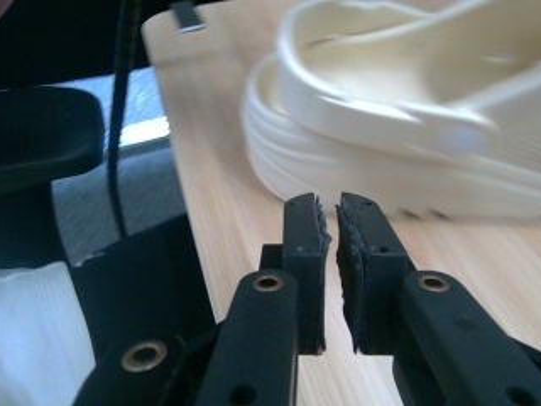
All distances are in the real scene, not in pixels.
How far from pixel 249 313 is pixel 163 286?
196 millimetres

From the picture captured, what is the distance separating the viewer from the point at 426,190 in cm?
17.6

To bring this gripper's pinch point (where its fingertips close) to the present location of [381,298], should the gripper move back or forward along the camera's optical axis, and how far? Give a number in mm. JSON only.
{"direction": "back", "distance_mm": 35}

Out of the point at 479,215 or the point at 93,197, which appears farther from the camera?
the point at 93,197

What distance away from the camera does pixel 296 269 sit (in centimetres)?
7.7

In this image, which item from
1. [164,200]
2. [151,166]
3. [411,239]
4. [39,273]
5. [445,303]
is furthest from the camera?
[151,166]

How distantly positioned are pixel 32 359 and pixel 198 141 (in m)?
0.156

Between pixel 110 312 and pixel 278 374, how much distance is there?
216mm

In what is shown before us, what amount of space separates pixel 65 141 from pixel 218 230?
0.145m

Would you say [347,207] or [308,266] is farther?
[347,207]

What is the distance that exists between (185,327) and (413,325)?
0.187 metres

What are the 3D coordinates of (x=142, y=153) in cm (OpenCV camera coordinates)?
(-36.6, -14.4, 109.0)

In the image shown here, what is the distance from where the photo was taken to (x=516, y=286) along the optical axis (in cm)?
16.0

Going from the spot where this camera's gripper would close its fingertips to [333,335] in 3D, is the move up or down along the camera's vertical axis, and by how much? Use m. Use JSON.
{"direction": "down", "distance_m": 0.050}

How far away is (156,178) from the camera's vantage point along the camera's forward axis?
102.7 centimetres

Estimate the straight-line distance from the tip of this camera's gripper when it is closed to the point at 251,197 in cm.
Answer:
9.6

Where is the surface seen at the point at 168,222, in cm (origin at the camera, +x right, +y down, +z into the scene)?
(-7.7, 1.5, 28.5)

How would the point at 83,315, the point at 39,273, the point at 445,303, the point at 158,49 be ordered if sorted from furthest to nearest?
1. the point at 158,49
2. the point at 39,273
3. the point at 83,315
4. the point at 445,303

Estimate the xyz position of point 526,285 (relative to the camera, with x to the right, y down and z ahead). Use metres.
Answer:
(0.118, 0.038, 0.160)

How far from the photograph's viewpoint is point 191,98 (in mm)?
259

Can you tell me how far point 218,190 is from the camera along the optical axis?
0.207 meters

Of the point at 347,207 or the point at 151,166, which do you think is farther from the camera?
the point at 151,166

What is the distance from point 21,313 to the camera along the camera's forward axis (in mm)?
237

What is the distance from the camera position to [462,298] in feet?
0.212

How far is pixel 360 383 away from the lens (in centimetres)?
14.2

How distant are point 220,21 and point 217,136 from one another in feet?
0.481

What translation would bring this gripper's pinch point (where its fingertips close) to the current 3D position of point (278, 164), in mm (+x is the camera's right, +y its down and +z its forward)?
(-13, -26, 75)
